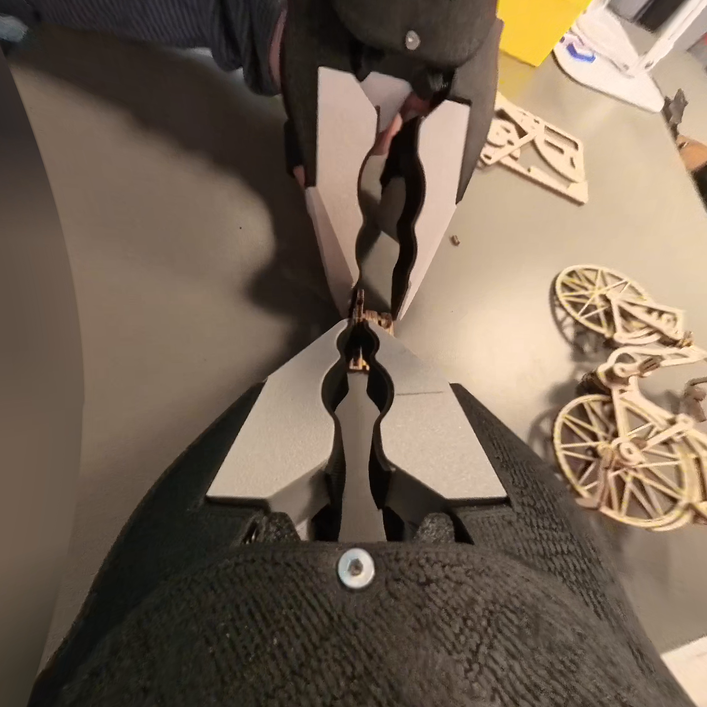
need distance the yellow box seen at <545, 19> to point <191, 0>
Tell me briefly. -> Somewhere around 331 mm.
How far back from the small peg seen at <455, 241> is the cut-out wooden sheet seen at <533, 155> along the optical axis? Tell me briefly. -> The cut-out wooden sheet seen at <533, 155> is 66 mm farther back.
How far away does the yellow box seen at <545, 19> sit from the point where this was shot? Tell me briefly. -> 296 mm or so.
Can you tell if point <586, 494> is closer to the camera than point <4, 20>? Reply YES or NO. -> YES
